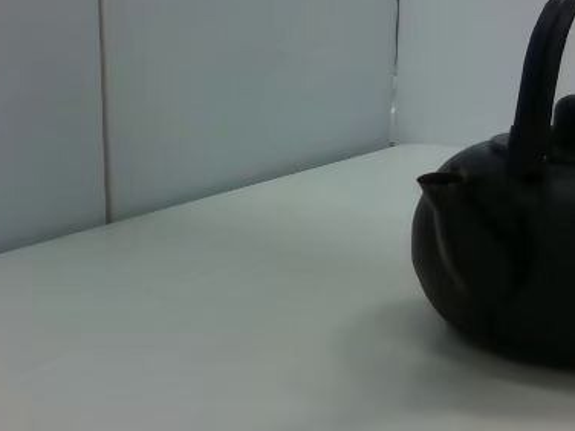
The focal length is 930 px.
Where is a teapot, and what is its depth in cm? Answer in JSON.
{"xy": [540, 225], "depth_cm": 36.5}
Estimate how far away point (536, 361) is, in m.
0.39
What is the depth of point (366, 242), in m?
0.59
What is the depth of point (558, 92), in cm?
84.8
